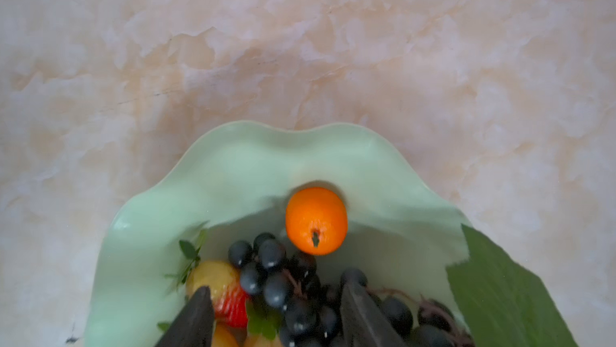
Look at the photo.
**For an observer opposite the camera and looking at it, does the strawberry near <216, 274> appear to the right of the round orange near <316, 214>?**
yes

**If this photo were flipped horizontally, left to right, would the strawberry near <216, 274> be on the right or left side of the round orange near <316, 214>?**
right

